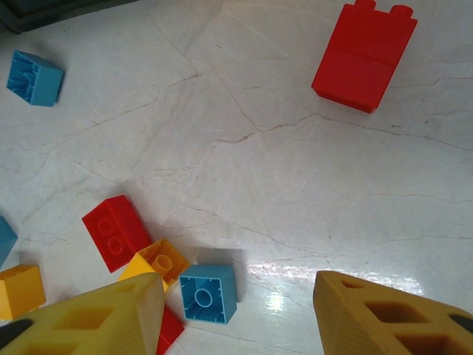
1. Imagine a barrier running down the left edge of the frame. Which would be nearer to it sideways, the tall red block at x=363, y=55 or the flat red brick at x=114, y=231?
the flat red brick
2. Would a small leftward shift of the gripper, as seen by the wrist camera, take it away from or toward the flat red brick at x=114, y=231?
toward
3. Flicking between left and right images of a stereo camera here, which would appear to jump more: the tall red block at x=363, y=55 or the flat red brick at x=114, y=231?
the tall red block
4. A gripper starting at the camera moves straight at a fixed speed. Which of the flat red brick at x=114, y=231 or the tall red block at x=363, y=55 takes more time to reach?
the flat red brick
